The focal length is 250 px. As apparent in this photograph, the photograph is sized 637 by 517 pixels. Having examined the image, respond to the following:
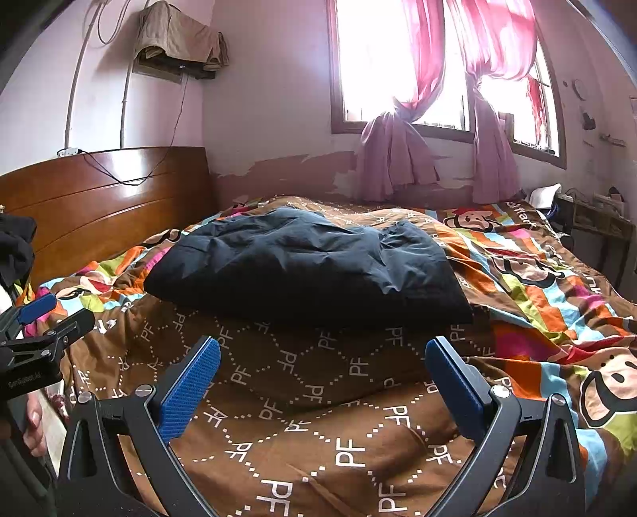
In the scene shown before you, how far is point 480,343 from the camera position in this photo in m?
0.304

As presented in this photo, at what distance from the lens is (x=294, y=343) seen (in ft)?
1.176

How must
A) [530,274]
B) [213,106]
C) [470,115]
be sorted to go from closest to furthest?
1. [530,274]
2. [470,115]
3. [213,106]

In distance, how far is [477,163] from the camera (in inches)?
44.53

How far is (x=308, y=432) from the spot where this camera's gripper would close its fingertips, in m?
0.143

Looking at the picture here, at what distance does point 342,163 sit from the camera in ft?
4.420

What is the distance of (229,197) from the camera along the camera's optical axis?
1554mm

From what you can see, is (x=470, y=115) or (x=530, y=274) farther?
(x=470, y=115)

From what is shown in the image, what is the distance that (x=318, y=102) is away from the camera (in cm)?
122.3

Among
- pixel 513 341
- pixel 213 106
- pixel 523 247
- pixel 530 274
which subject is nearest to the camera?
pixel 513 341

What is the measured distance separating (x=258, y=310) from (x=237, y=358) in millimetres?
80

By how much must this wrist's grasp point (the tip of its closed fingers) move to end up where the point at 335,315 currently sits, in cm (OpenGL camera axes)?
(1.9, -2.8, -19.7)

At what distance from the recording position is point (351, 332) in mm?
369

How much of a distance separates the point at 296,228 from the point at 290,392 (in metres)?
0.249

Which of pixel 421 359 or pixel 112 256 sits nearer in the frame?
pixel 421 359

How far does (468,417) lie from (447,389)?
0.019 m

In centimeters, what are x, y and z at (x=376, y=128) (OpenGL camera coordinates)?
(31.1, 77.7, -118.4)

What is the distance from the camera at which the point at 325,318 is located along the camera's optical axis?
33.2cm

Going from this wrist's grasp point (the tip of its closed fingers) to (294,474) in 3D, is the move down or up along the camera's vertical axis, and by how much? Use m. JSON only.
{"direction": "down", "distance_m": 0.129}

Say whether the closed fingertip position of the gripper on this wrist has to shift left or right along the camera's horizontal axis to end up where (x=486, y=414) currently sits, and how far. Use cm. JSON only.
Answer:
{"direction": "right", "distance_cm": 5.3}

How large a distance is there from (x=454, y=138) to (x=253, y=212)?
1220mm

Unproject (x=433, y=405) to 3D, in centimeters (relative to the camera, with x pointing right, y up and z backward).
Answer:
(12.5, -15.1, -21.8)

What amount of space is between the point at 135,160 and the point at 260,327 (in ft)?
3.560

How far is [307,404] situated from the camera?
26.9 cm

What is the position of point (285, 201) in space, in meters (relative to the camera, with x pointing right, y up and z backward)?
(-0.166, 0.323, -1.146)

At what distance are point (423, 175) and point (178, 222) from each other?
4.549ft

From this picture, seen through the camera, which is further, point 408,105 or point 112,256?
point 408,105
